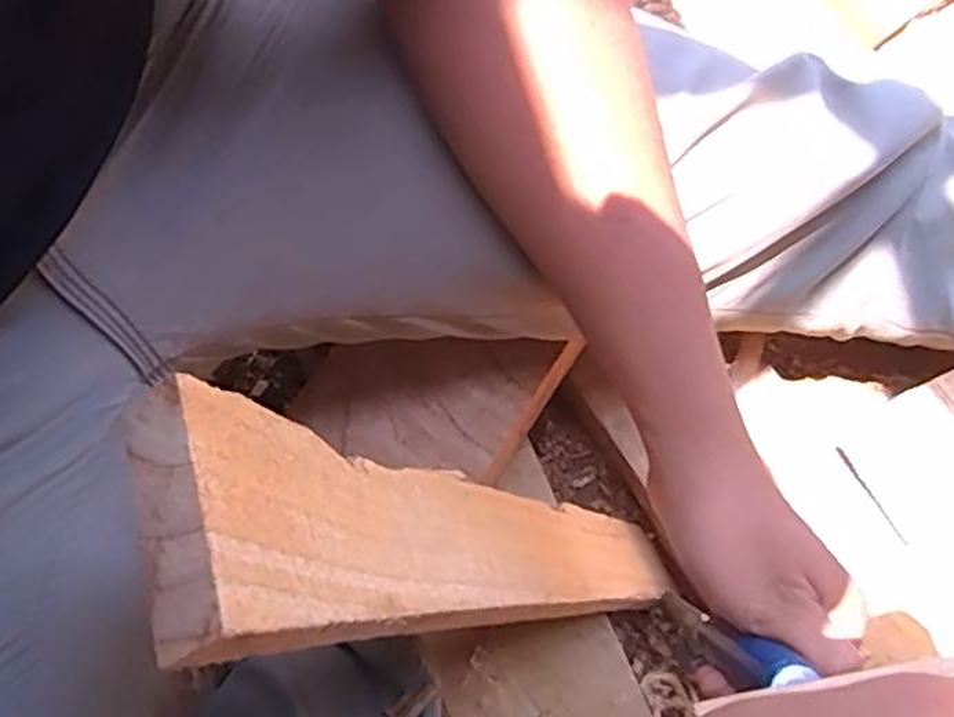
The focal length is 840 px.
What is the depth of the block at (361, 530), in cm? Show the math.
Edge pixels: (153, 639), (667, 572)
Actual span ≈ 22.7 cm
Apparent span = √((667 - 153)² + (639 - 572)²) = 518 px
Depth = focal length × actual span / apparent span = 840 × 22.7 / 518 = 36.8 cm
